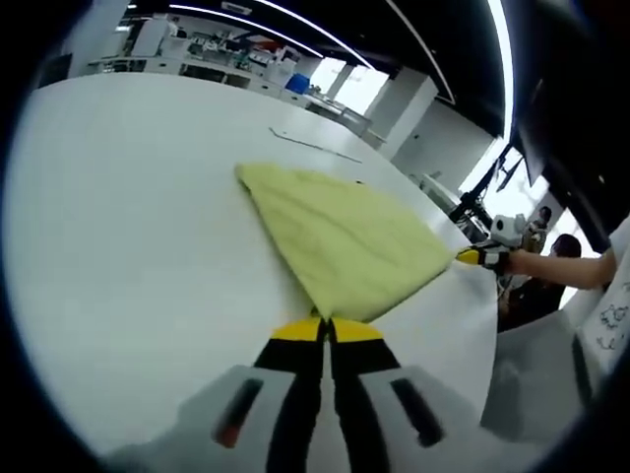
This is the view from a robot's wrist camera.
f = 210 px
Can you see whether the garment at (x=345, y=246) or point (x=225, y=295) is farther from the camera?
the garment at (x=345, y=246)
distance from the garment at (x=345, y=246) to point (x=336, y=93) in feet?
23.1 ft
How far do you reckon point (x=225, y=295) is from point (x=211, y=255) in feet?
0.1 ft
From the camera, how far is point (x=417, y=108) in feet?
12.2 ft
